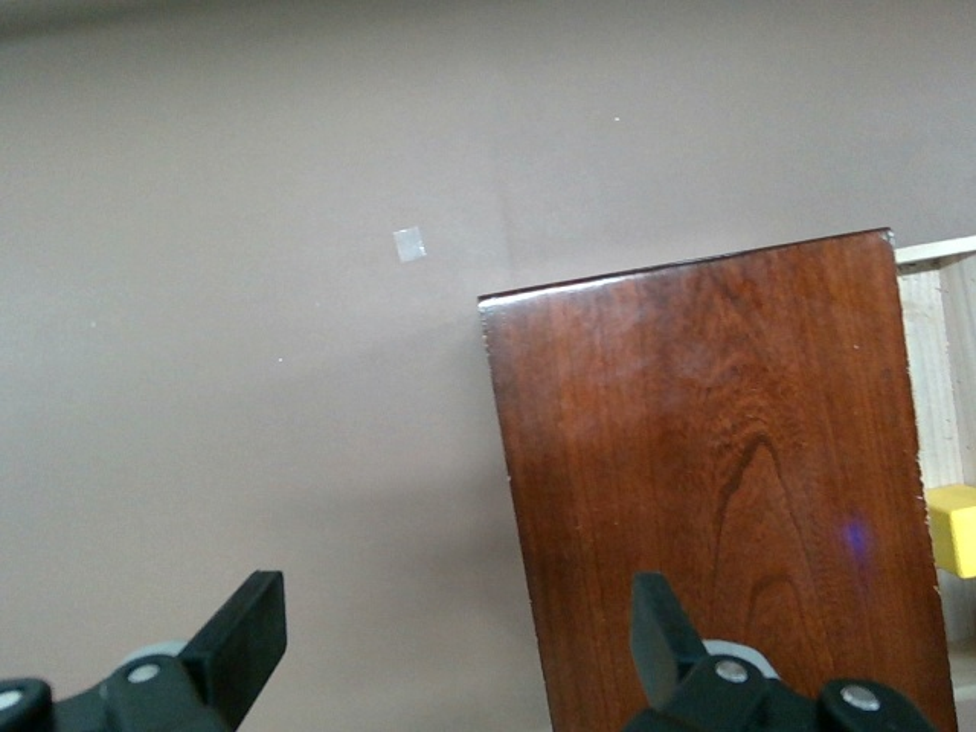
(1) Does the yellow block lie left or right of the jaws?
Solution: right
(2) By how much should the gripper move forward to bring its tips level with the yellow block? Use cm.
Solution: about 25.8 centimeters
